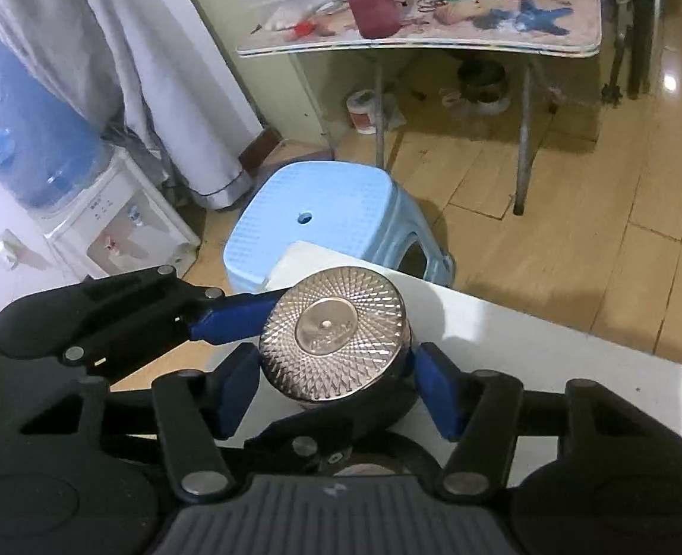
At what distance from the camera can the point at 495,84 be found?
106.6cm

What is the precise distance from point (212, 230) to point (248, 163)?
22.4 cm

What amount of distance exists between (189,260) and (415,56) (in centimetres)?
93.9

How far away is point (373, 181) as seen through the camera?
2.177 ft

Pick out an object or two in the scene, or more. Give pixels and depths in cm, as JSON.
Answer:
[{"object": "white table", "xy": [610, 361], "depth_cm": 16.9}, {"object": "blue stool", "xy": [328, 216], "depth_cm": 65.6}, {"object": "round dark jar", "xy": [337, 359], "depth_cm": 13.2}]

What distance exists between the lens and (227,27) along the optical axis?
3.143ft

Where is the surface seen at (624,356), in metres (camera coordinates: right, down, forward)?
(0.129, 0.038, 0.168)

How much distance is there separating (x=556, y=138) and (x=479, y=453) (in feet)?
3.635

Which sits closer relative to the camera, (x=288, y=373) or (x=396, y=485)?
(x=396, y=485)

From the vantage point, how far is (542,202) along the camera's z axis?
896 mm

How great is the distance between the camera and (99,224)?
879mm

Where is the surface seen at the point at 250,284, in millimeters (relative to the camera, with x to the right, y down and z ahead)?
(-134, 10, 642)

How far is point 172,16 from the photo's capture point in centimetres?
87.9

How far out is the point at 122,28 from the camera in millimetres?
723

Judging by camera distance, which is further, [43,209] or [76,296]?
[43,209]

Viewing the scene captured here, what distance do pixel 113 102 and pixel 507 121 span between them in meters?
0.982

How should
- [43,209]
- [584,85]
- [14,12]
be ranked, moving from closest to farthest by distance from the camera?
[14,12] < [43,209] < [584,85]

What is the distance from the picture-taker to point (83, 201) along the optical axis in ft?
2.715
